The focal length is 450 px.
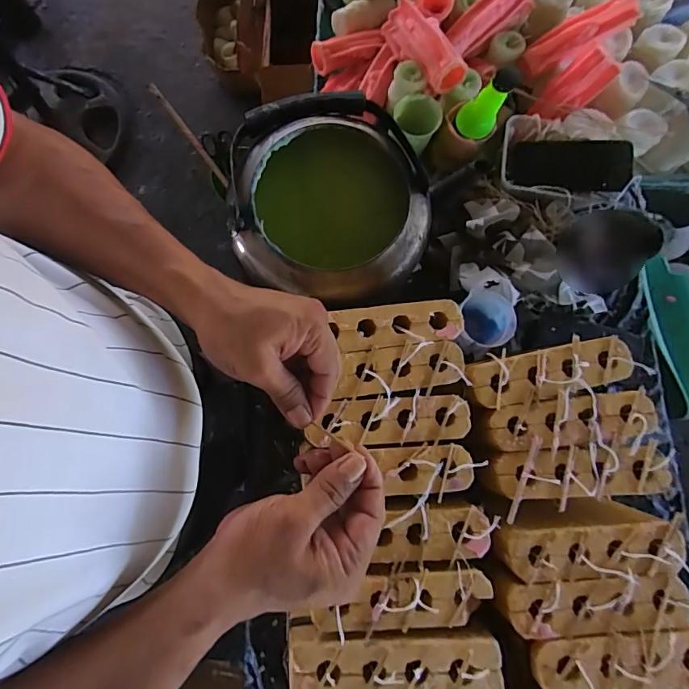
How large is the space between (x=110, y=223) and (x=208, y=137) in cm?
105.7

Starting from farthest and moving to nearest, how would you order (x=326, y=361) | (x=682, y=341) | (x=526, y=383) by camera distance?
(x=682, y=341) > (x=526, y=383) > (x=326, y=361)

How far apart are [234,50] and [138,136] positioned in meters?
0.416

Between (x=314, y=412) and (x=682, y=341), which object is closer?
(x=314, y=412)

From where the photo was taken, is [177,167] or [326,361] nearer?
[326,361]

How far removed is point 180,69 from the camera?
1.372m

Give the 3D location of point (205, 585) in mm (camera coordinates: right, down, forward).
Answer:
(-88, 146, 283)

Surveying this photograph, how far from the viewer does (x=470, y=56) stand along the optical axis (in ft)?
2.287

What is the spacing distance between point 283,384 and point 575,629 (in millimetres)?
351

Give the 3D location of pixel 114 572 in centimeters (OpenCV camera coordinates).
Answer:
(-14.4, 13.9, 27.8)

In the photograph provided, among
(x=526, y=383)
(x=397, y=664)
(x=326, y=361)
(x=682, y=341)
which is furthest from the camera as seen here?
(x=682, y=341)

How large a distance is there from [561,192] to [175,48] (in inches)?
55.52

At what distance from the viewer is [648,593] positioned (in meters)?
0.457

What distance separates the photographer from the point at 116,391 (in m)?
0.270

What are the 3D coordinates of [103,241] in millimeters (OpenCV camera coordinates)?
(-185, -80, 319)

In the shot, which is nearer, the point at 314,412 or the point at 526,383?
the point at 314,412

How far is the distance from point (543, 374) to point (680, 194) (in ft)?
2.033

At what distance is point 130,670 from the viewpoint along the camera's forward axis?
0.925 feet

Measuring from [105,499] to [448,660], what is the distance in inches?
13.05

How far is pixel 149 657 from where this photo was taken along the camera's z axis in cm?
28.0

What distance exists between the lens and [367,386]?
0.455 m

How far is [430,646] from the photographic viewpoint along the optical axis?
1.401 ft

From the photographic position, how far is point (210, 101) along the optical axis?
1.389 m
